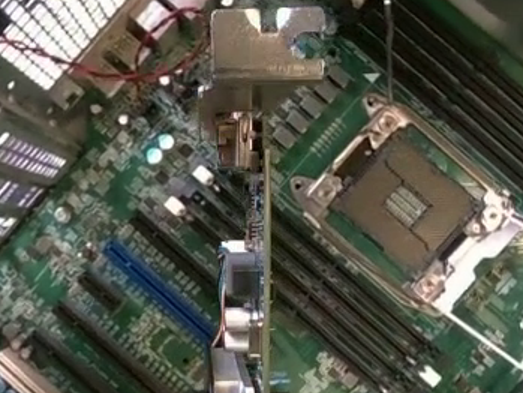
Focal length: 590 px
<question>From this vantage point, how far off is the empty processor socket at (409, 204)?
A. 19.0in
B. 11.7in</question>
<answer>B</answer>
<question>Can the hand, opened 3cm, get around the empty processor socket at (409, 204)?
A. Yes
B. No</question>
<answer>B</answer>
